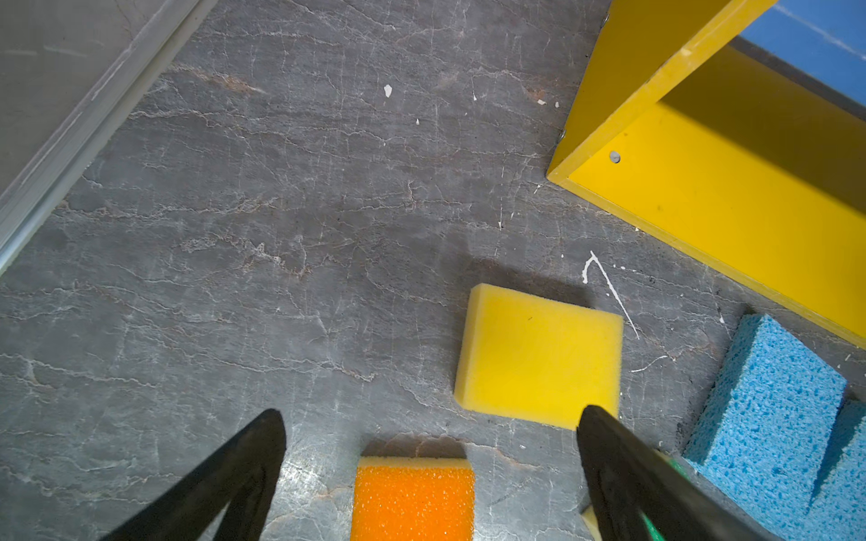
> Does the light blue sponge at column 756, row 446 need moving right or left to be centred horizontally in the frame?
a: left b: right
a
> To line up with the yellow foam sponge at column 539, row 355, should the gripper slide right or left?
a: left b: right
b
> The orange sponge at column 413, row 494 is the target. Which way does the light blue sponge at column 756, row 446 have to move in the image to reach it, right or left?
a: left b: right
a
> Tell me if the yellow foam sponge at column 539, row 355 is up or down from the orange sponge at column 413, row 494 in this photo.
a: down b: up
b
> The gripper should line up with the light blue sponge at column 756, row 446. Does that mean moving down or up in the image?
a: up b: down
b
